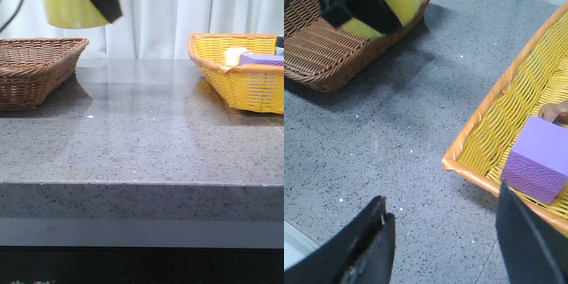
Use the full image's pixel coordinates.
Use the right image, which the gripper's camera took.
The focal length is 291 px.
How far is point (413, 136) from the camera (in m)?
0.407
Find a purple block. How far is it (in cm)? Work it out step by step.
Position in the image: (543, 156)
Edges: (526, 193), (559, 125)
Apparent size = √((559 − 526)² + (193 − 125)²) = 76 px
Real size ≈ 8.2 cm
Distance = focal length × real size ÷ apparent size = 291 × 8.2 ÷ 76 = 31.4 cm
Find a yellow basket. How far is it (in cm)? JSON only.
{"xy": [487, 136], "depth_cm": 34.5}
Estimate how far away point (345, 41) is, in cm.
53.6
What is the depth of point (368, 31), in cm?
33.5
